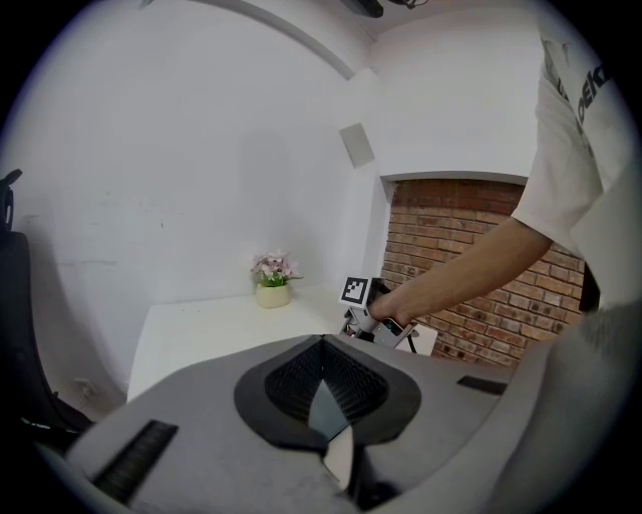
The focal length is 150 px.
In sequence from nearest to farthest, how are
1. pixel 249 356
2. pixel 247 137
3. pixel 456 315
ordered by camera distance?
pixel 249 356 → pixel 247 137 → pixel 456 315

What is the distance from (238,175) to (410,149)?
2.858 feet

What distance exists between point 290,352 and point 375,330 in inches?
9.15

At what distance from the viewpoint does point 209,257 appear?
1.537 ft

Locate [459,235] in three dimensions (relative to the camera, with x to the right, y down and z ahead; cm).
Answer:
(73.5, -11.6, 64.5)

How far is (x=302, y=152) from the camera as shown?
0.64 m

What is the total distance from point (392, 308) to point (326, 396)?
204 millimetres

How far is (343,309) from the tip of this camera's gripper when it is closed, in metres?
0.52

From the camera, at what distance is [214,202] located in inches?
17.63

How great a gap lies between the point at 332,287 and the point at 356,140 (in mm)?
861

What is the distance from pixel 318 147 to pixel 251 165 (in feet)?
1.25

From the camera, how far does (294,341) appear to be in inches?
3.60

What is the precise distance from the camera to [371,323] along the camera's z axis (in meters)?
0.25

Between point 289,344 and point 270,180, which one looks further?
point 270,180

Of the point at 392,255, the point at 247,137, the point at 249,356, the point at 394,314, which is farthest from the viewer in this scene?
the point at 392,255

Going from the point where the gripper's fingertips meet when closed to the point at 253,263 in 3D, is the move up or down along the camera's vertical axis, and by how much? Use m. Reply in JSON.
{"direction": "up", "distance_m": 0.030}

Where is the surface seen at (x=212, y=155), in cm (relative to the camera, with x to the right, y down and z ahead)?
(-38.5, -35.7, 40.1)

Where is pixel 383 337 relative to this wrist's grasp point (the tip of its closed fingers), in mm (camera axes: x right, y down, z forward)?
(103, 93, 135)

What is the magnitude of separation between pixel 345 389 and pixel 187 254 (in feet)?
1.93

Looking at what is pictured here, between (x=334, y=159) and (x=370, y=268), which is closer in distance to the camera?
(x=334, y=159)

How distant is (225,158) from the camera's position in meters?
0.43

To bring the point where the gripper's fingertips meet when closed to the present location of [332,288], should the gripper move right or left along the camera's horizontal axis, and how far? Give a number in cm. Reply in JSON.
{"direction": "right", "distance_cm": 4.7}

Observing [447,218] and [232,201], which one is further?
[447,218]

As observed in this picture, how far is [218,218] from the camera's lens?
0.47 meters

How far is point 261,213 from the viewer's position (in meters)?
0.57

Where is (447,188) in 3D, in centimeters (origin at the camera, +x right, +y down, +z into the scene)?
(71.0, -39.1, 67.1)

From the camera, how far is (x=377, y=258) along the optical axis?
0.95 m
